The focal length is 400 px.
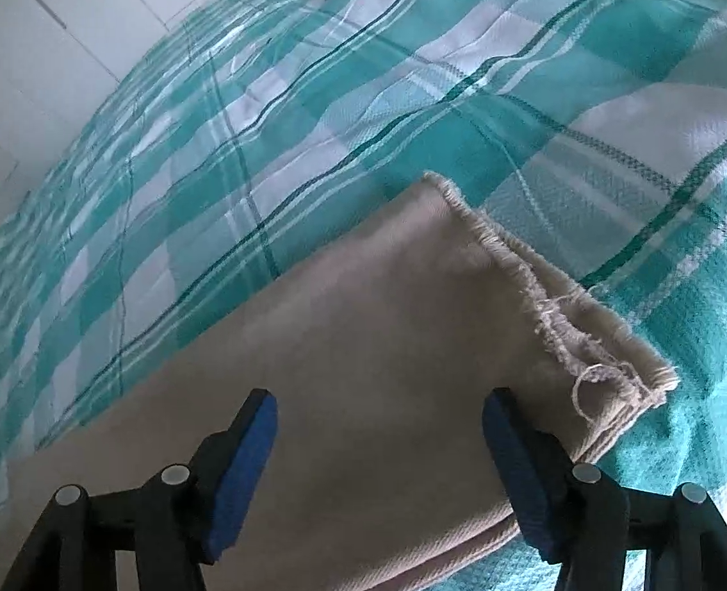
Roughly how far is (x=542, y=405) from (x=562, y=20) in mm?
265

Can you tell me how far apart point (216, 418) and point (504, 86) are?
0.835ft

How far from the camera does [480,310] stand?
137 mm

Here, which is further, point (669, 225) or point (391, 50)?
point (391, 50)

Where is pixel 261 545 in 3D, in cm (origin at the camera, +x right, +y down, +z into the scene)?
(-4.1, 9.8, 12.9)

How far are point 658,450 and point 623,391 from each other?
27 mm

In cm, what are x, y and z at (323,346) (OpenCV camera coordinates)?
(-1.7, 2.2, 16.8)

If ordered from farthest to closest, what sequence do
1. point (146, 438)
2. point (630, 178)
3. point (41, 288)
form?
point (41, 288) > point (146, 438) > point (630, 178)

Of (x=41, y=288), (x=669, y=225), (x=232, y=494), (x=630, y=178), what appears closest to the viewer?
(x=232, y=494)

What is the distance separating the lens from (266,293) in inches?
7.80

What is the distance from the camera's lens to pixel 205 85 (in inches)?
19.53

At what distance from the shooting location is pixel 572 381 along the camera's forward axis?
9.6 centimetres

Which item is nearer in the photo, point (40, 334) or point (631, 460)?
point (631, 460)

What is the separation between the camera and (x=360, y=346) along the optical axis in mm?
160

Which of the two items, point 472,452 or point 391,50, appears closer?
point 472,452

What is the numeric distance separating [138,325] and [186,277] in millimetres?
67

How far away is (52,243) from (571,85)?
87.0 cm

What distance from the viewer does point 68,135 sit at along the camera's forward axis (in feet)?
5.431

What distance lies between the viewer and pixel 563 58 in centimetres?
19.7

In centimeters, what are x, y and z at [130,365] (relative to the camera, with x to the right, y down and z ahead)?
(-19.1, 5.7, 27.9)

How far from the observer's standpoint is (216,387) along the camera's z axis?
0.190 metres

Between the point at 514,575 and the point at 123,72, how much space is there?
2412 millimetres

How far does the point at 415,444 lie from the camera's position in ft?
0.415
